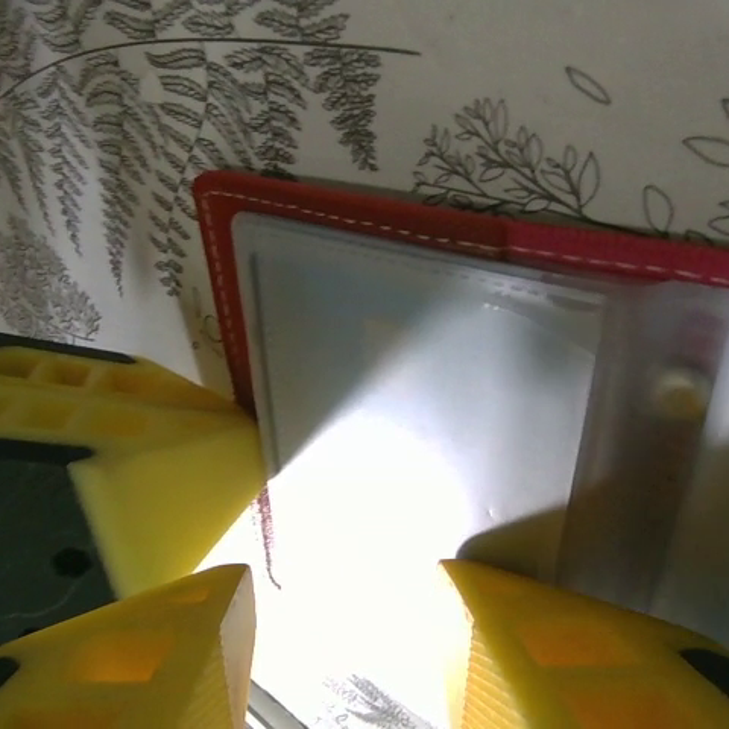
I want to know how far the small flat red card holder at 351,216 is from the camera. I need it in millimetres.
85
what in-plane offset gets the end effector aligned with the small flat red card holder at 351,216 in the wrist cam view
I need it in millimetres.
right by 1, then up by 55
